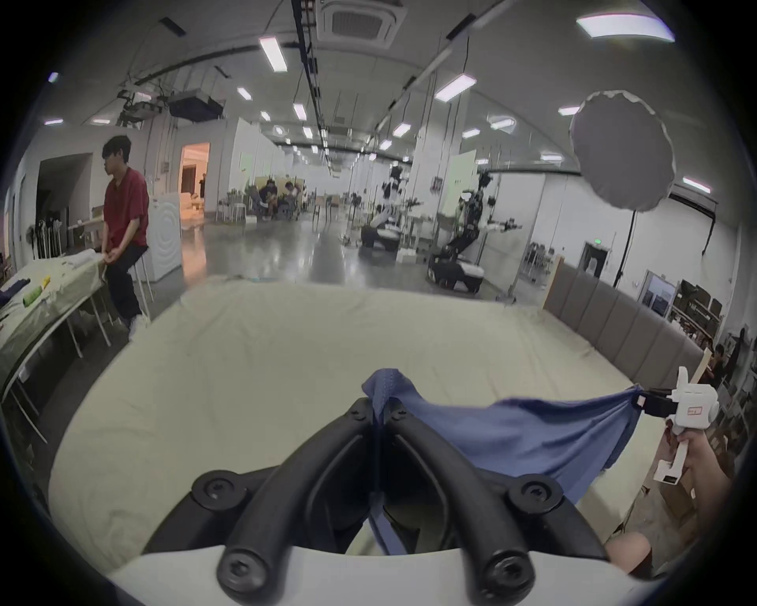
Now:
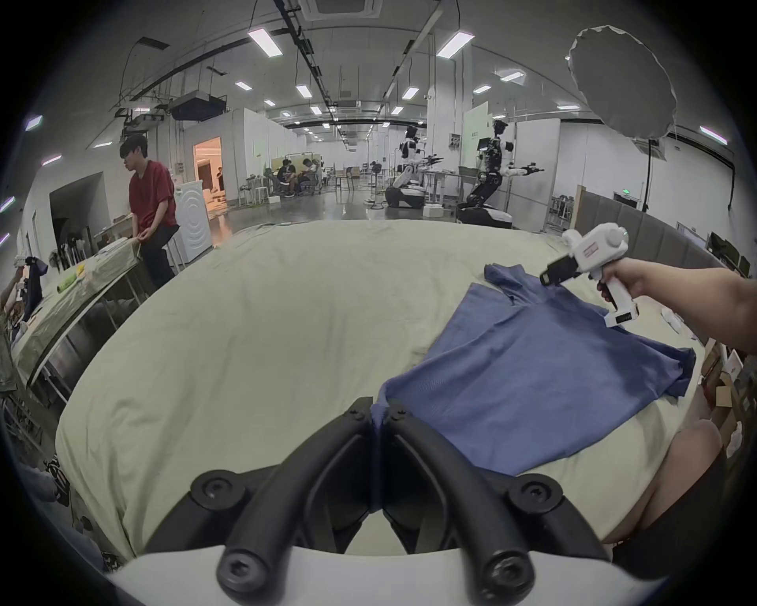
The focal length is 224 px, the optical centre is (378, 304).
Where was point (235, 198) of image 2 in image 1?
[213, 210]
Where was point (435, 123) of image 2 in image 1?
[420, 163]
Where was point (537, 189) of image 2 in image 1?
[512, 244]
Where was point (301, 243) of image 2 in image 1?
[267, 320]
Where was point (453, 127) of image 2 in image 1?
[437, 170]
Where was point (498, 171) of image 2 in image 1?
[476, 224]
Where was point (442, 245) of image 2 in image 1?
[413, 338]
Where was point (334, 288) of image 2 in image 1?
[301, 409]
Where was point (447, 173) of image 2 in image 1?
[425, 219]
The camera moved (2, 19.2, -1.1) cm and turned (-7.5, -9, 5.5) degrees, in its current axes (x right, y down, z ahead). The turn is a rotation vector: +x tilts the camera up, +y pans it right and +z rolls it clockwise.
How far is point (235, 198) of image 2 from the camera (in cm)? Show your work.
Match in image 1: (213, 210)
Lens distortion: too large to triangulate
Depth by eye ≈ 547.1 cm
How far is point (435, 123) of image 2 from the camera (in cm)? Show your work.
Match in image 1: (420, 163)
Lens distortion: too large to triangulate
Depth by eye ≈ 456.8 cm
